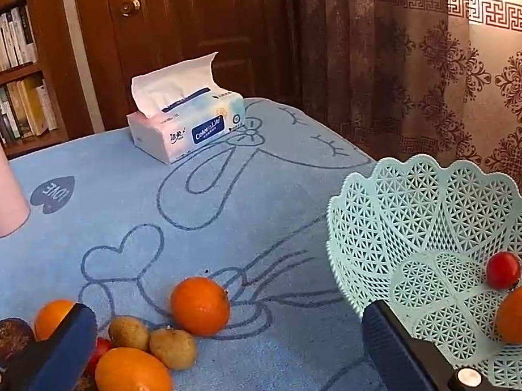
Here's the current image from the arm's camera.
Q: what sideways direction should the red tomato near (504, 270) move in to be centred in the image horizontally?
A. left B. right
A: A. left
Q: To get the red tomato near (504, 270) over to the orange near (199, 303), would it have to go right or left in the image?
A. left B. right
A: A. left
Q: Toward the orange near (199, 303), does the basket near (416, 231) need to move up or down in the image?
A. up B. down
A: B. down
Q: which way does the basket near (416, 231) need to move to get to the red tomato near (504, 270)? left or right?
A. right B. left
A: A. right
